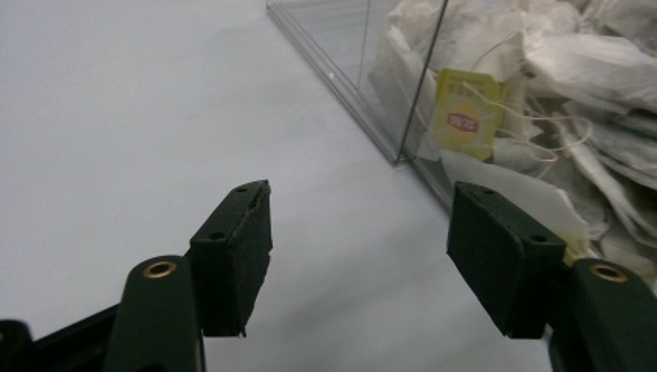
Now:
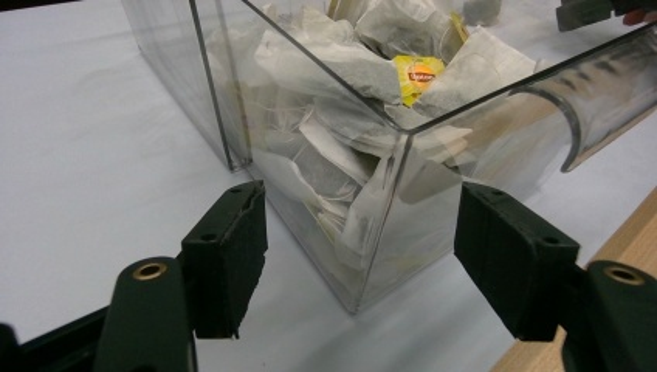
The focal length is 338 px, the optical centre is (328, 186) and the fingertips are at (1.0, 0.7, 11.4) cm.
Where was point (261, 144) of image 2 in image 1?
[479, 152]
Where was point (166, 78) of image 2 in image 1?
[303, 44]
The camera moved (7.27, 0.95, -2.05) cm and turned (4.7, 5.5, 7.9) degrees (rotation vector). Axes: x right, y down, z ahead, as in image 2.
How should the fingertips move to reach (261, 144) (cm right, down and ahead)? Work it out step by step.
Match in image 1: (479, 152)
Lens distortion: small
Corrected for the turn = (479, 152) rotated by (-4.7, -5.5, -7.9) degrees = (437, 163)
Parallax in x = 437 - 261 = 176 px
Pixels from centre = 437 - 328 = 109 px
Depth = (focal length · move right - pixels from centre · move ahead) / parallax = (338 · 7.27 - 109 · (-2.05)) / 176 = (2457.26 - (-223.45)) / 176 = 2680.71 / 176 = 15.2 cm
Right of the camera = (x - centre x) · depth / focal length = (261 - 328) · 15.2 / 338 = -3.0 cm
Down from the camera = (y - centre y) · depth / focal length = (144 - 186) · 15.2 / 338 = -1.9 cm
Offset = (right, down, depth) - fingertips = (-3.0, -1.9, 15.2) - (1.0, 0.7, 11.4) = (-4.0, -2.6, 3.8) cm
Between the fingers? no
